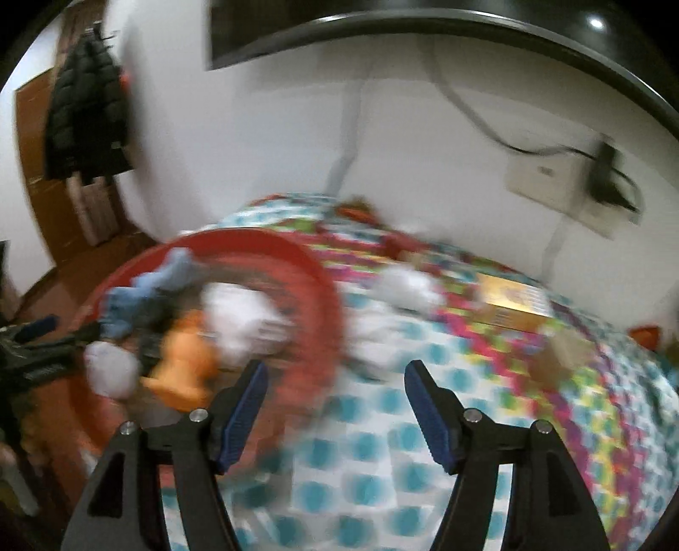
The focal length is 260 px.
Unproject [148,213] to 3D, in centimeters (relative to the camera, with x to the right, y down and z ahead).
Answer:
(-123.5, -52.4, 134.8)

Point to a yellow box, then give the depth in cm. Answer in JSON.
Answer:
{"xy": [514, 301], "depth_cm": 23.3}

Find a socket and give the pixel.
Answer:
(564, 186)

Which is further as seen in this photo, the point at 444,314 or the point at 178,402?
the point at 444,314

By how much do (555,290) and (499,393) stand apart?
0.742ft

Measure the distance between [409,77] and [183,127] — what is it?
0.728 m

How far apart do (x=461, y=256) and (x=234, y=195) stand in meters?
0.586

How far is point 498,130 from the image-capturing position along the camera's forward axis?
230mm

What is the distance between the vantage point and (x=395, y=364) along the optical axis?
0.193m

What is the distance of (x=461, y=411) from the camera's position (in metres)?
0.074

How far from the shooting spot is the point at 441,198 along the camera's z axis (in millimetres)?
338

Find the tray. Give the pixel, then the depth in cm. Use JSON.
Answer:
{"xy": [314, 271], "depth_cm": 29.0}

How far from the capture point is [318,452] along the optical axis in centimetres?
16.3

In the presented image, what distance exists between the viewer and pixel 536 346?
220 millimetres

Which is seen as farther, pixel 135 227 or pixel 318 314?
pixel 135 227

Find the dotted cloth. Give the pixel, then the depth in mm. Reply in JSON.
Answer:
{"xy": [382, 445], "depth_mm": 165}

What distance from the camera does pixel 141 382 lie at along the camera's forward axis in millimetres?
187

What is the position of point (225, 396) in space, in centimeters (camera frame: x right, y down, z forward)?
(-3.9, 3.8, 8.3)

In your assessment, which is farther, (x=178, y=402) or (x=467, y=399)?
(x=467, y=399)

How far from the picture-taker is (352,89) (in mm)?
309

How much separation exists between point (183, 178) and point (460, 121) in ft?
3.000
